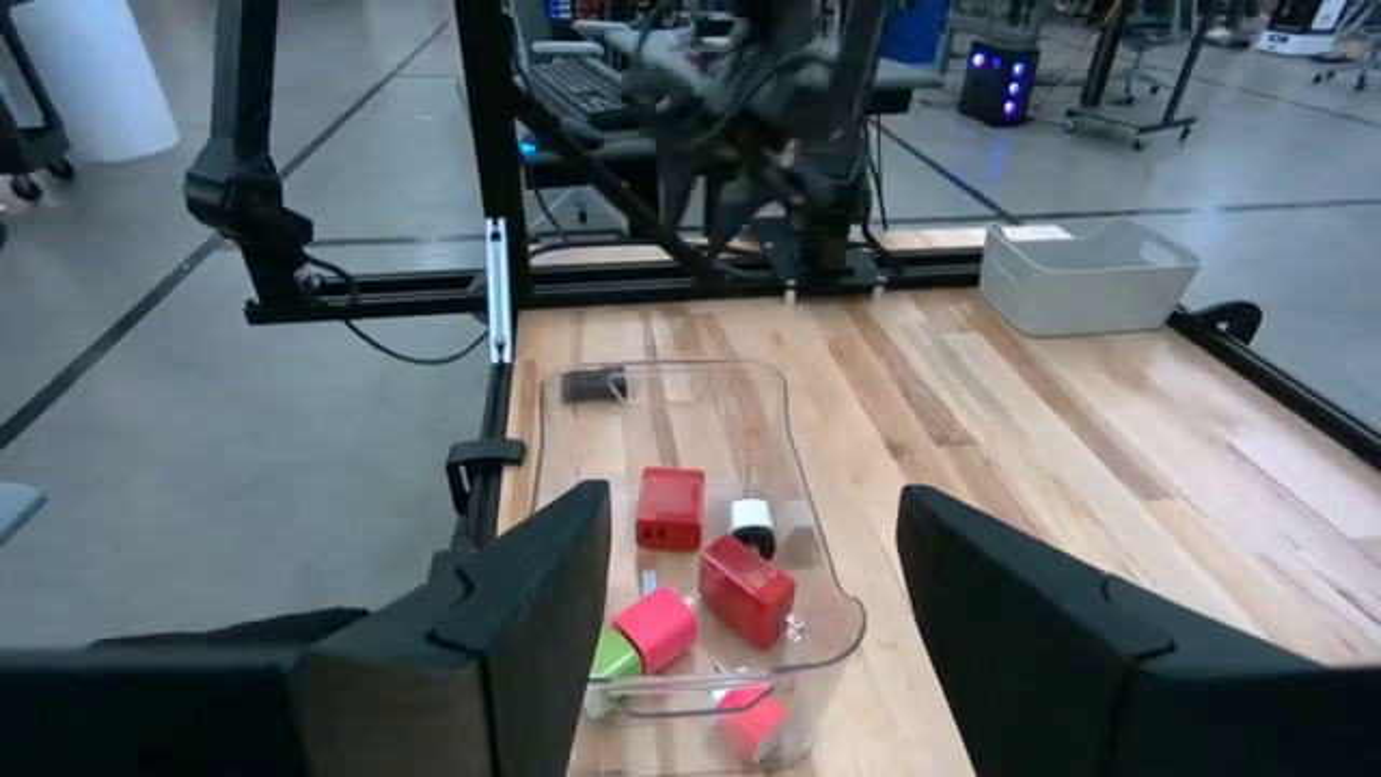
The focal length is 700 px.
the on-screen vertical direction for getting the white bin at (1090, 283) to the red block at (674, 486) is down
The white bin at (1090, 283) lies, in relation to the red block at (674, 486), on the right side of it in the image.
